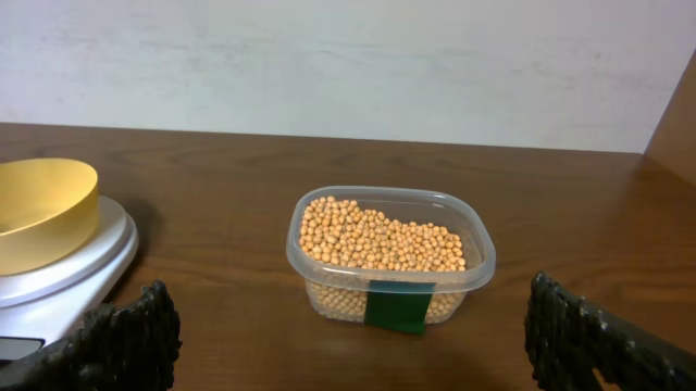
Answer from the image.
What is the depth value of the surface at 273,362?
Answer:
Around 25.8 cm.
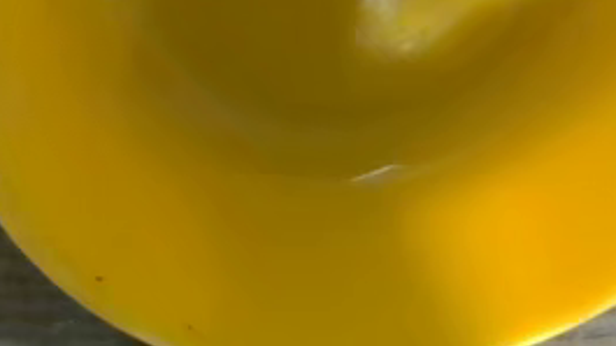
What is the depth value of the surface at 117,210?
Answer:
Around 6.6 cm.
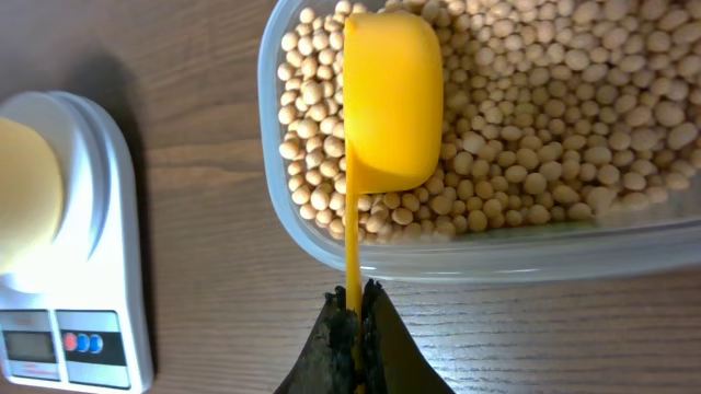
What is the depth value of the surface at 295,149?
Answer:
Around 13.4 cm.
